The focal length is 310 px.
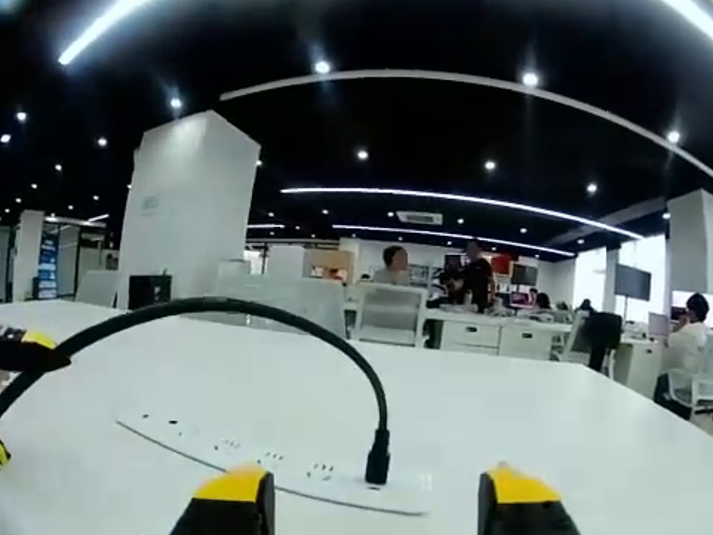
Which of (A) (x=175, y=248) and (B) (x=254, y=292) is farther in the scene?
(A) (x=175, y=248)

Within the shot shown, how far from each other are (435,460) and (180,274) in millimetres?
2685

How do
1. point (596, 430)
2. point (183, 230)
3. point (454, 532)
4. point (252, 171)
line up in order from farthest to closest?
point (252, 171), point (183, 230), point (596, 430), point (454, 532)

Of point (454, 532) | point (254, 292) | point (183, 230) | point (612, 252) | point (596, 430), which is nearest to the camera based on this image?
point (454, 532)

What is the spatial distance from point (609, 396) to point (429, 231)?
488.4 cm

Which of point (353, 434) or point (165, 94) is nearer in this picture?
point (353, 434)

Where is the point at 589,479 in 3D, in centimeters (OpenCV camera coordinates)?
(20.8, 17.8, 17.1)

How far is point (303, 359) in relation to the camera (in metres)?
0.574

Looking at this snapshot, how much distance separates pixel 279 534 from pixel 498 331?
2065mm

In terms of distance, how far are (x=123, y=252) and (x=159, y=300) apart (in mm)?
911

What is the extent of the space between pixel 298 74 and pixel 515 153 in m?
2.738

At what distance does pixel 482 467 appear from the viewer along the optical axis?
0.216m

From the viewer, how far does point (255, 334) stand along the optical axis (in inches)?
31.81

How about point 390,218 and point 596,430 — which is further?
point 390,218

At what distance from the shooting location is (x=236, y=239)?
316.2 centimetres

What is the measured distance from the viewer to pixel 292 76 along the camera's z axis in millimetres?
2606

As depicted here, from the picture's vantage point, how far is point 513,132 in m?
3.103

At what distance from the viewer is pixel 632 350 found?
5.400 ft

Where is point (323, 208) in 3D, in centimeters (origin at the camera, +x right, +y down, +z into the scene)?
(-54.2, -99.5, 515.3)

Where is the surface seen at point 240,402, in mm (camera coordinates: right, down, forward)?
(-140, 155, 330)

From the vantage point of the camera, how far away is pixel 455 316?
1997 millimetres

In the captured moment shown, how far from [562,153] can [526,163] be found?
57.3cm

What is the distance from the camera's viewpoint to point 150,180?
8.362ft
